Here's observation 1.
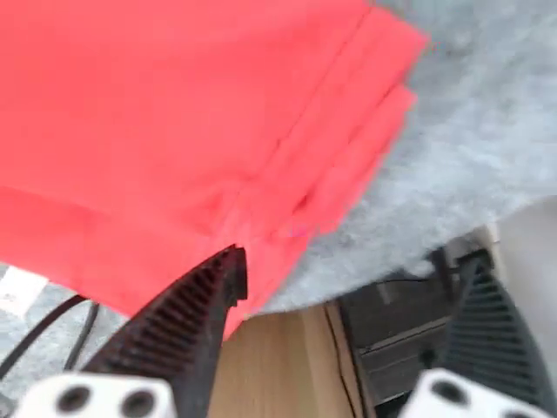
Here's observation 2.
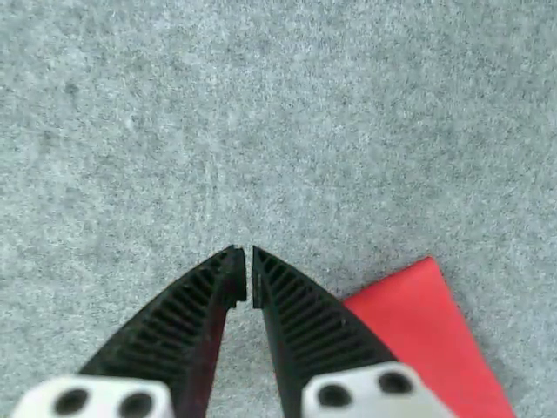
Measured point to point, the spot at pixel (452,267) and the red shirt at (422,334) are 5.2 centimetres apart.
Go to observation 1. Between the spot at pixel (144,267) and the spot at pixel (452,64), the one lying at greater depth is the spot at pixel (144,267).
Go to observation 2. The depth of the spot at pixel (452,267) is 28.2 centimetres.
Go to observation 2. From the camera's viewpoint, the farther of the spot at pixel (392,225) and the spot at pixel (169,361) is the spot at pixel (392,225).
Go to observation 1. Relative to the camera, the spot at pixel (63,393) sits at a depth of 7.3 centimetres.
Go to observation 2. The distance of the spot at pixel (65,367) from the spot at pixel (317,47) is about 26.7 centimetres.
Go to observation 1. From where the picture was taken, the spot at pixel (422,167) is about 16.1 centimetres away.
